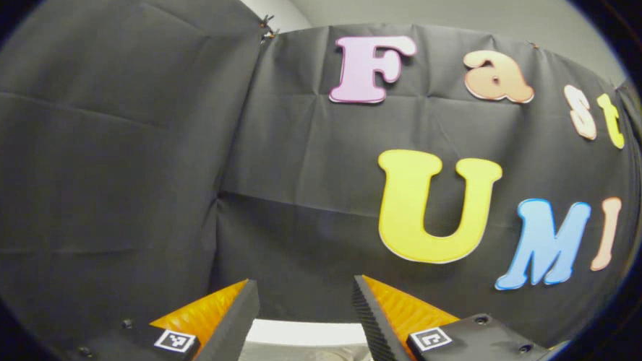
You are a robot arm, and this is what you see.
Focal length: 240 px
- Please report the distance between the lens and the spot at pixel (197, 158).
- 67.1 centimeters
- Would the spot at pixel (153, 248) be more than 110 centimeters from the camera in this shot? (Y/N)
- N
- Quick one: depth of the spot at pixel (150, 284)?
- 48.5 centimeters
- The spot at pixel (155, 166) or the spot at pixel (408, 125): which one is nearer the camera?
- the spot at pixel (155, 166)
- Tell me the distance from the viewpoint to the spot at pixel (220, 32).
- 65.9 centimeters
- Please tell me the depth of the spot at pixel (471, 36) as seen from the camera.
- 59.2 centimeters
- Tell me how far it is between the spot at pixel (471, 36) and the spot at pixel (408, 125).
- 57.9 centimeters
